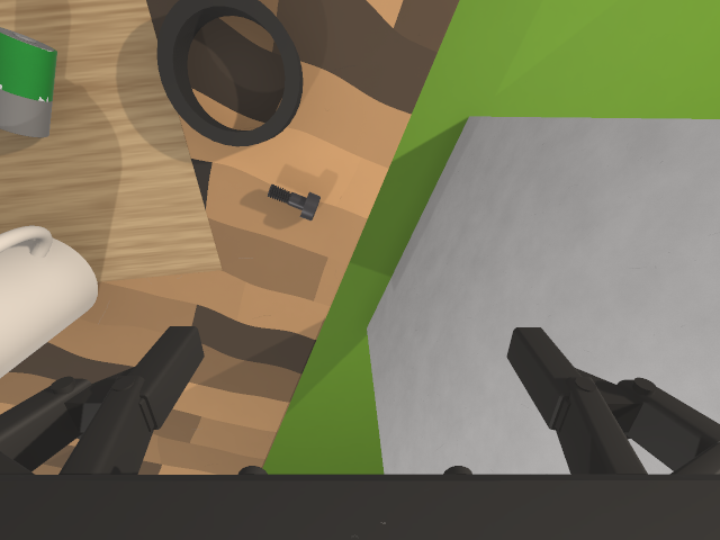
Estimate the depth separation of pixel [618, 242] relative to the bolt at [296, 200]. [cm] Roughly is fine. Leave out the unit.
5
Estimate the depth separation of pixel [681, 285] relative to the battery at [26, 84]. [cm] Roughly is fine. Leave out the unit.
4
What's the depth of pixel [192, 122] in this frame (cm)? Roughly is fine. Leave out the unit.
25
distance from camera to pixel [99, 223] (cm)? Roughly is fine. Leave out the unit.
30
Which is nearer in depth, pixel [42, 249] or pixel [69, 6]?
pixel [69, 6]
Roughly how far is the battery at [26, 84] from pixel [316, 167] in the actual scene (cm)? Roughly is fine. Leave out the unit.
20
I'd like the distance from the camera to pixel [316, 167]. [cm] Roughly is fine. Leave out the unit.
29
